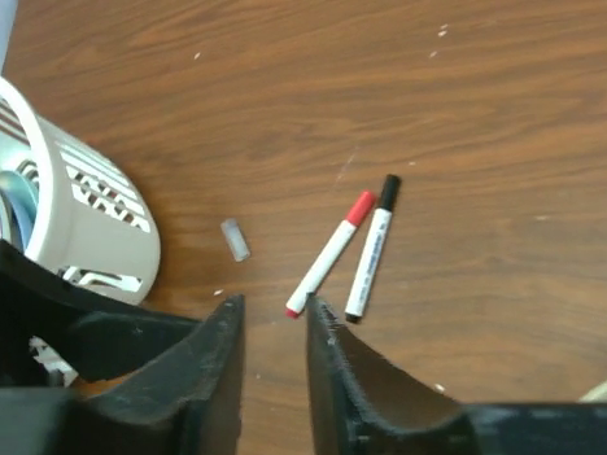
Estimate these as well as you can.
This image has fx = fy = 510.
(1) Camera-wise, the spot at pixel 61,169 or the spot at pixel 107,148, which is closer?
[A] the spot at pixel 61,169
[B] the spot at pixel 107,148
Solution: [A]
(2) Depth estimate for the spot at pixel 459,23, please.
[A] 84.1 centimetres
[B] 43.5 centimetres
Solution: [B]
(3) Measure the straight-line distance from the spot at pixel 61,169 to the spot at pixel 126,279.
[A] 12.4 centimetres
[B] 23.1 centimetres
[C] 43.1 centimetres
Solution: [A]
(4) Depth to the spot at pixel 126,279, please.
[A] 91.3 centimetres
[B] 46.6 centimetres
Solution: [B]
